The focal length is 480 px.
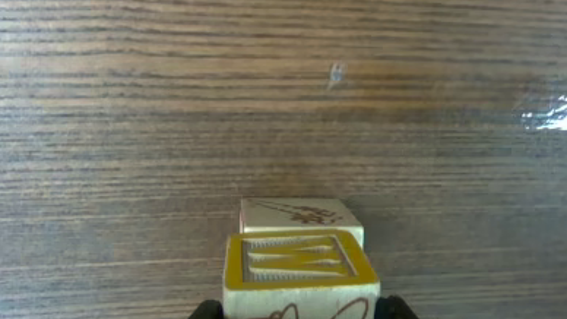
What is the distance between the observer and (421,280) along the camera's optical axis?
15.6 centimetres

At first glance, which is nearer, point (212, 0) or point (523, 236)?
point (212, 0)

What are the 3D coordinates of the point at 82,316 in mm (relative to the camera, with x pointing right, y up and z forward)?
(-61, -48, 147)

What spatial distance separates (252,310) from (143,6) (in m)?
0.09

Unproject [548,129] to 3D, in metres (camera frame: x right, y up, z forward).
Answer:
(0.087, 0.010, 0.151)

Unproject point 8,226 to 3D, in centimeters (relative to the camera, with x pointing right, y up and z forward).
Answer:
(-8.0, -1.9, 14.0)

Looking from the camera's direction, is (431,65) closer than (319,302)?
No

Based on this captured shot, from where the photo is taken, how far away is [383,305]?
0.09 meters

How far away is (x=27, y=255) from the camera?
0.14m

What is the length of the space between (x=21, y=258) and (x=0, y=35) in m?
0.06

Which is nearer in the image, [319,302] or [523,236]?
[319,302]

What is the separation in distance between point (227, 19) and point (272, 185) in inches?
1.98

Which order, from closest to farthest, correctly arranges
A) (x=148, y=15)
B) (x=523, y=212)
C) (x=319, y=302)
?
(x=319, y=302) → (x=148, y=15) → (x=523, y=212)

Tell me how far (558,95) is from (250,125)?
100mm

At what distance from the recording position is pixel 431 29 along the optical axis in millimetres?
142

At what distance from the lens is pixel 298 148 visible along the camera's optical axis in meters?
0.14

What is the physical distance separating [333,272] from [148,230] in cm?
7.1

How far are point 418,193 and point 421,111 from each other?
2.6cm

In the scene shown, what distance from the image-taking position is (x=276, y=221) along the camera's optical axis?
12.5 cm

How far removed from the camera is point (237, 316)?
87 mm

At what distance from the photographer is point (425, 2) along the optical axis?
140mm

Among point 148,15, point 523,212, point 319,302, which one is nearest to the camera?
point 319,302

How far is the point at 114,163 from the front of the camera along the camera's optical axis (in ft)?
0.46
